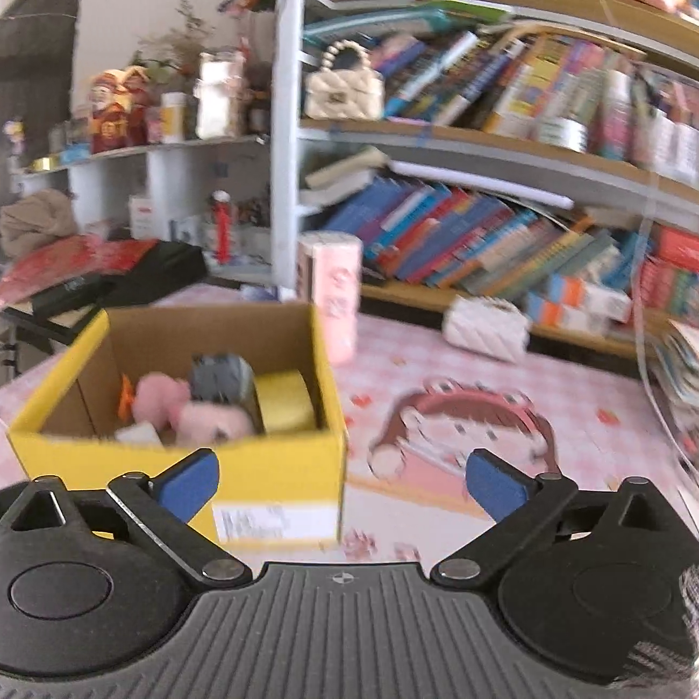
Where in the image do you see a pink cylinder box, and how far from the camera (in metres)? If it isn't there, say 'missing'.
<335, 290>, 0.477 m
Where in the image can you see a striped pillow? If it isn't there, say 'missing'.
missing
Locate a white quilted purse and estimate the distance from the camera (metres). If it isn't there, say 'missing'.
<486, 325>, 0.542 m
